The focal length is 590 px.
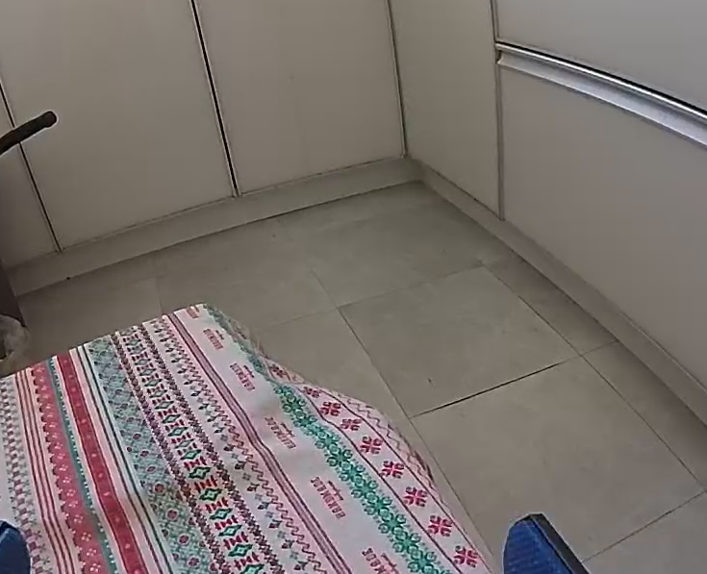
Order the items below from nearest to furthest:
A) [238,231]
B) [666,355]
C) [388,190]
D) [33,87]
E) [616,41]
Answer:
[616,41], [666,355], [33,87], [238,231], [388,190]

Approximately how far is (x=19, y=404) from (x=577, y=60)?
2.594ft

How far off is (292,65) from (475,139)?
0.410m

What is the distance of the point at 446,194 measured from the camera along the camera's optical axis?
131.7cm

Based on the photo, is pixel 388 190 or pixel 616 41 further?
pixel 388 190

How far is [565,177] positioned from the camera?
85.6 centimetres

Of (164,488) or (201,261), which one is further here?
(201,261)

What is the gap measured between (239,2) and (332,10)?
19.3cm

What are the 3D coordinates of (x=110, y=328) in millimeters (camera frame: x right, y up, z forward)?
(-460, -73, 1059)

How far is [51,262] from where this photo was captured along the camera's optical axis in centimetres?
118.1

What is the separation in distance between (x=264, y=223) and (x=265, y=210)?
31 millimetres

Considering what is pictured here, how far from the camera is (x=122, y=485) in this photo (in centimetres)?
38.8

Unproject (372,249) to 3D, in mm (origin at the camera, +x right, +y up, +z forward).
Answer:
(39, 76, 1200)

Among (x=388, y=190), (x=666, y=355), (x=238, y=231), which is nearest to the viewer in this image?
(x=666, y=355)

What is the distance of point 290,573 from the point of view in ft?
1.092

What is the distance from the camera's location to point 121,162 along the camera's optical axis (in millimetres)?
1141

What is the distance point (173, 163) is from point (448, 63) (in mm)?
593

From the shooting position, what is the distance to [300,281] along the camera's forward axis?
1131 millimetres

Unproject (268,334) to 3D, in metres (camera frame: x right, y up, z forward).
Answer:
(-0.143, -0.080, 0.999)

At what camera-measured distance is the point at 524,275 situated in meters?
1.074

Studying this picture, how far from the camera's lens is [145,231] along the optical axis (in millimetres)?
1242

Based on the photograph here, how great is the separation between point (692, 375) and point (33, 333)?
1165mm

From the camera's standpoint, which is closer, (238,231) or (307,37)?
(307,37)
